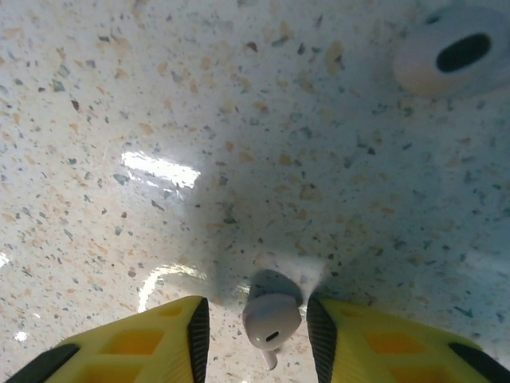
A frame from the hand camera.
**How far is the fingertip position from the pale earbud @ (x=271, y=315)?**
0.2 inches

